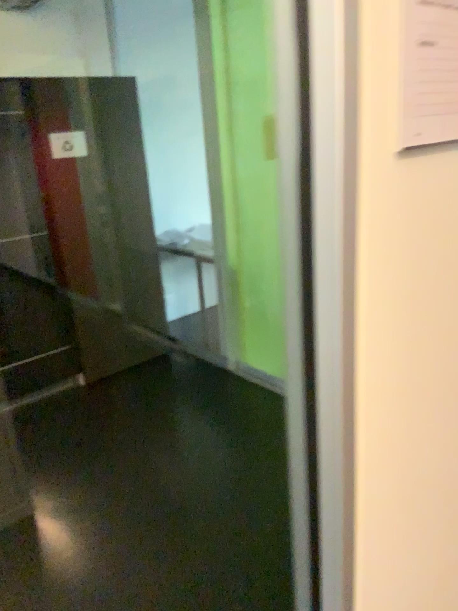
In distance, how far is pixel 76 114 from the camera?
119 inches

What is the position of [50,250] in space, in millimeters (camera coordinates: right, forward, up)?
(-1065, 3068, 288)

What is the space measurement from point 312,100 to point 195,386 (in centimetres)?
289

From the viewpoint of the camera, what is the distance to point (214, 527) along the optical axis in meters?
2.10

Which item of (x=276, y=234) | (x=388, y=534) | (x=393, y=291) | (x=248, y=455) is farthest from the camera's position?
(x=276, y=234)

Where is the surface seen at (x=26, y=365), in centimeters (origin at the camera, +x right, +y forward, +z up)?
(-122, 309, -40)

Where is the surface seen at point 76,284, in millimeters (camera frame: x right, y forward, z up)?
(-953, 3223, 93)

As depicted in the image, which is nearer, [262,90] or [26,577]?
[26,577]

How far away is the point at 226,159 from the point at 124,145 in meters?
0.71

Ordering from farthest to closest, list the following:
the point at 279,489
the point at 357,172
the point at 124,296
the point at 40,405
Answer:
1. the point at 124,296
2. the point at 40,405
3. the point at 279,489
4. the point at 357,172

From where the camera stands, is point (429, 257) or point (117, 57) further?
point (117, 57)

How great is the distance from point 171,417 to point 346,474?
2.39m

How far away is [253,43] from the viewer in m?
2.65

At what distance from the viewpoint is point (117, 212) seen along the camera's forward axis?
3.32m

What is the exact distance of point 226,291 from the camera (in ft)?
11.0

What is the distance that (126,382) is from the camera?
3.41 metres

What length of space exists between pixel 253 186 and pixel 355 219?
2.41 meters

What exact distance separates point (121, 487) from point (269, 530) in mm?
739

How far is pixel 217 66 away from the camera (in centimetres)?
286

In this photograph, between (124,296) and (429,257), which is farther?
(124,296)

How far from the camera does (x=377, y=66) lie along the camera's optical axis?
0.54 metres

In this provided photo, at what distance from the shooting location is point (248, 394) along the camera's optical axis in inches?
124

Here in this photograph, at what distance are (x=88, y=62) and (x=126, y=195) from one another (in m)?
1.06
